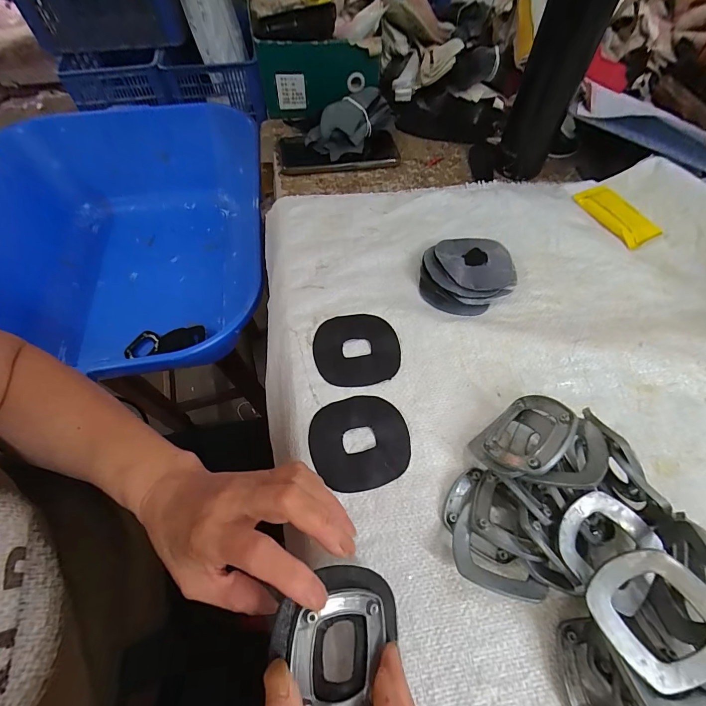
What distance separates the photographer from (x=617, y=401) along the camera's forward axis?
320 mm

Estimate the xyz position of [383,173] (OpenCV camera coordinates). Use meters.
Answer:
(0.043, -0.250, 0.497)

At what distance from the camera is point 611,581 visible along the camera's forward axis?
205 millimetres

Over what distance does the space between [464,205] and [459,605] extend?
0.43 metres

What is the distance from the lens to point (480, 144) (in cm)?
54.2

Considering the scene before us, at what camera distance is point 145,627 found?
0.28 meters

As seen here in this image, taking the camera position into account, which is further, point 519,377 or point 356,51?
point 356,51

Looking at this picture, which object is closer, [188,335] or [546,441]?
[546,441]

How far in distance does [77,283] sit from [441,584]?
84.4 cm

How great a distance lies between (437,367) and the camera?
13.33 inches

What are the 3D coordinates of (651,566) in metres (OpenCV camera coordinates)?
(0.167, 0.119, 0.199)

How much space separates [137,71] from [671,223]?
1847 millimetres

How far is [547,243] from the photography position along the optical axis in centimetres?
42.3

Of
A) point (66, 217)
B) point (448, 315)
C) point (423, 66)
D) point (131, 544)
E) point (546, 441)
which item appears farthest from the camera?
point (66, 217)

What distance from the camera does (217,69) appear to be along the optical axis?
1.44 metres

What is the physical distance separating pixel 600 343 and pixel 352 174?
0.37 m

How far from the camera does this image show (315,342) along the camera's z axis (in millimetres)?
343

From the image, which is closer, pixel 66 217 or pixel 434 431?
pixel 434 431

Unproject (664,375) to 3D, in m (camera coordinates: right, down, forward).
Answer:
(0.284, 0.020, 0.326)

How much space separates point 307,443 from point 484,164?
1.583ft

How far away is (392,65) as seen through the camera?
597mm

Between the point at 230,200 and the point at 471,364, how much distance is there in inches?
27.34

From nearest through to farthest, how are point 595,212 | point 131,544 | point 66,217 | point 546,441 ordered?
point 546,441 < point 131,544 < point 595,212 < point 66,217
